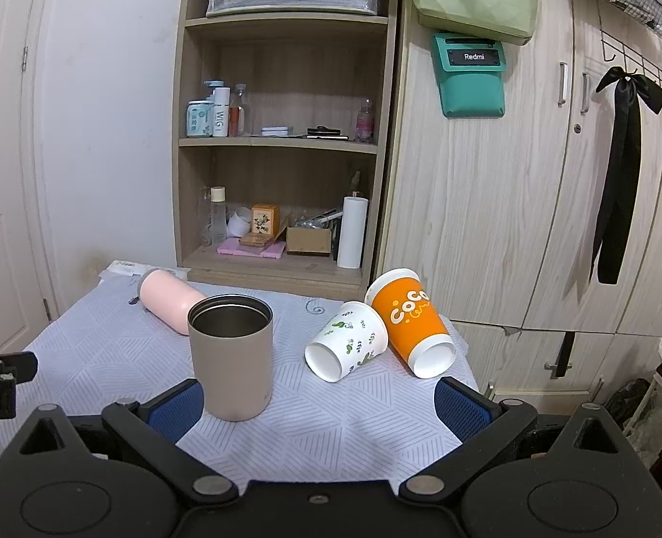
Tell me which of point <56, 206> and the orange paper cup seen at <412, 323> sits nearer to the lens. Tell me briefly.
The orange paper cup seen at <412, 323>, it seems.
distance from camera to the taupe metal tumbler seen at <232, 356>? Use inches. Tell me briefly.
It's 10.8 inches away.
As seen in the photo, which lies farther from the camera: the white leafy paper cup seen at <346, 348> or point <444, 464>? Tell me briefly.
the white leafy paper cup seen at <346, 348>
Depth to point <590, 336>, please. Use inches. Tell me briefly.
Point <590, 336> sits about 31.8 inches away.
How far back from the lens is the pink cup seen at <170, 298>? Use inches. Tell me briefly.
16.6 inches.
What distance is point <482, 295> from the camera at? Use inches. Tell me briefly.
Around 30.6 inches.
